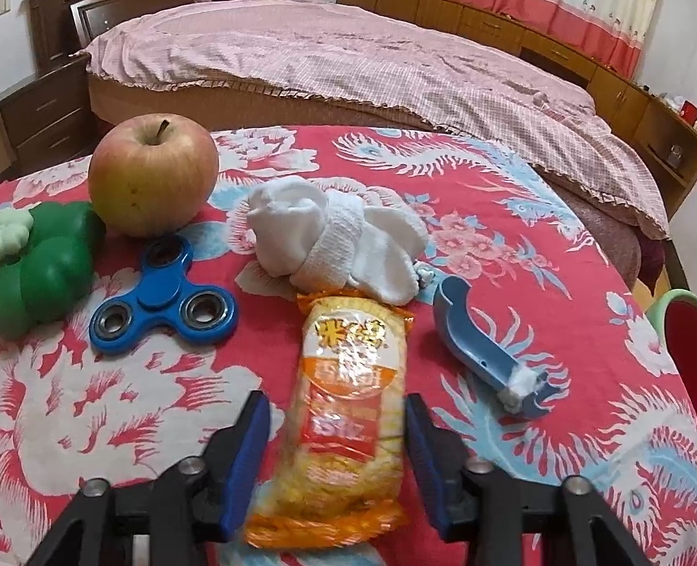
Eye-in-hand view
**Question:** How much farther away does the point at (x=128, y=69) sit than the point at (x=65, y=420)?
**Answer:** The point at (x=128, y=69) is 0.713 m farther back.

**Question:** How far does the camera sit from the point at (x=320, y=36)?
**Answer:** Roughly 0.980 m from the viewpoint.

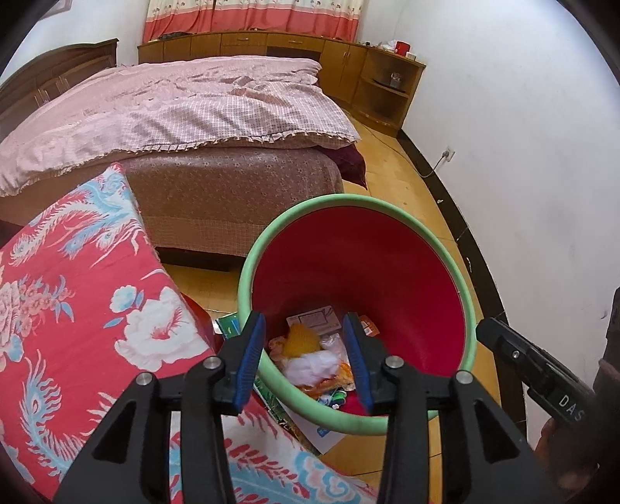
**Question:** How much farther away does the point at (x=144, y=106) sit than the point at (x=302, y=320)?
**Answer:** The point at (x=144, y=106) is 0.079 m farther back.

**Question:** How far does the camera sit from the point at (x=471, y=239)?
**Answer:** Roughly 1.027 m from the viewpoint.

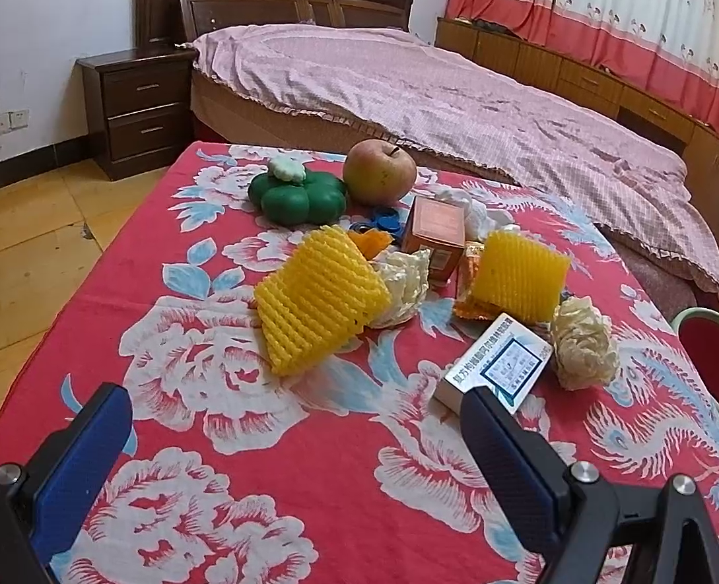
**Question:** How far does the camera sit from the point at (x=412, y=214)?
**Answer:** Roughly 0.321 m from the viewpoint.

